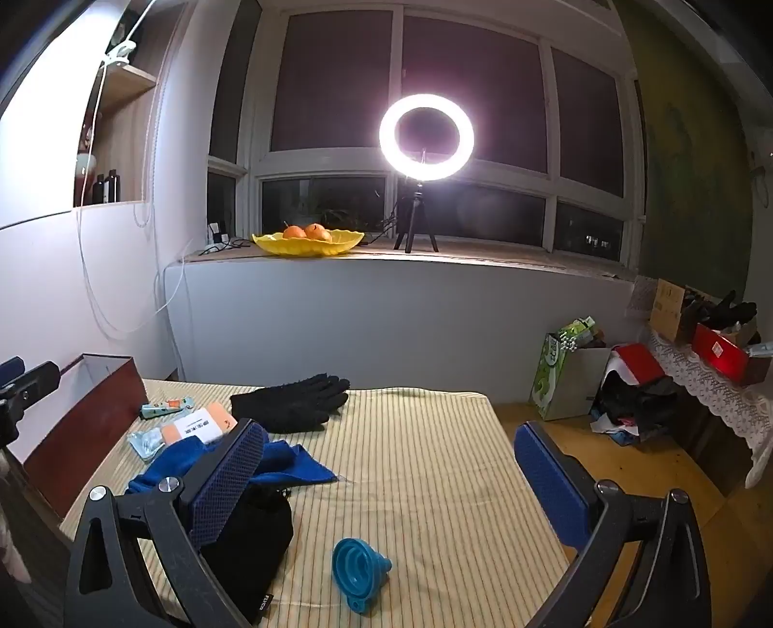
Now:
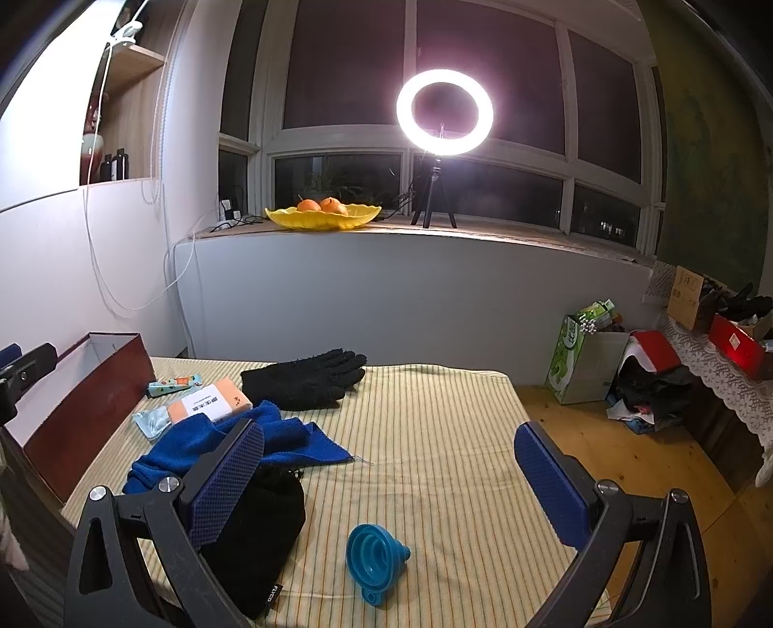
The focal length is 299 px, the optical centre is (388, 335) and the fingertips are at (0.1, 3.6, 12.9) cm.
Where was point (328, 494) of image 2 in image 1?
[314, 512]
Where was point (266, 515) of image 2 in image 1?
[257, 531]
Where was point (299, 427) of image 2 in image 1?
[286, 449]
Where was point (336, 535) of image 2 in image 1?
[322, 548]
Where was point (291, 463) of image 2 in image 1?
[279, 483]
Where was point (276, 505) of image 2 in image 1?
[265, 521]
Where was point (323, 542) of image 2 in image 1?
[310, 555]
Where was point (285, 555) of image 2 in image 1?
[275, 568]
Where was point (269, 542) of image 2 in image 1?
[260, 556]
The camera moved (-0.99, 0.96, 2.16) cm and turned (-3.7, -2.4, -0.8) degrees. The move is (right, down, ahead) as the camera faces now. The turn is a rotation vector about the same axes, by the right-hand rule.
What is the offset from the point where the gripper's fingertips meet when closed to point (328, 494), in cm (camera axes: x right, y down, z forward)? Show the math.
Match in image 1: (314, 512)
Lens distortion: too large to triangulate
Estimated depth ≈ 27.5 cm
Right of the camera ≈ -6.3 cm
Down from the camera ≈ 16.6 cm
From the fingertips = (right, down, depth) - fingertips = (-6.3, 16.6, 27.5) - (0.1, 3.6, 12.9) = (-6.4, 13.0, 14.6) cm
Between the fingers? no
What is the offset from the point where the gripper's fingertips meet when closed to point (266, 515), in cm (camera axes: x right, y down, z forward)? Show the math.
Match in image 1: (257, 531)
Lens distortion: too large to triangulate
Estimated depth ≈ 21.9 cm
Right of the camera ≈ -11.1 cm
Down from the camera ≈ 16.4 cm
From the fingertips = (right, down, depth) - fingertips = (-11.1, 16.4, 21.9) - (0.1, 3.6, 12.9) = (-11.2, 12.8, 9.0) cm
Between the fingers? no
